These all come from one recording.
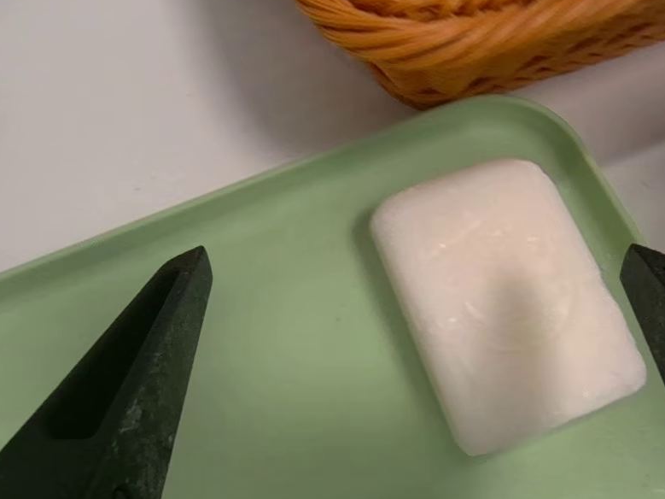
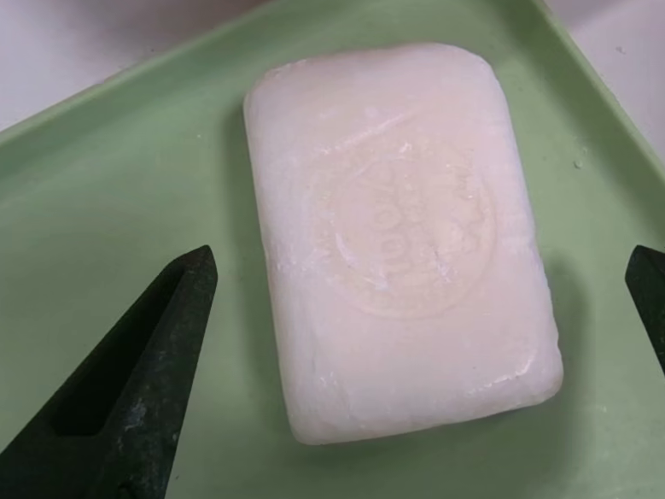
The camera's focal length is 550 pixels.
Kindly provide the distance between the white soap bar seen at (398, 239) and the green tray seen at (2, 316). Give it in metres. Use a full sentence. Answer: The Euclidean distance from the white soap bar seen at (398, 239) to the green tray seen at (2, 316) measures 0.101 metres.
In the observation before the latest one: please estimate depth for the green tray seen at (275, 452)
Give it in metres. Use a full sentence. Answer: From where the picture was taken, the green tray seen at (275, 452) is about 0.181 metres away.
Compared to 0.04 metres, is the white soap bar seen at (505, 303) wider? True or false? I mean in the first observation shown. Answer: true
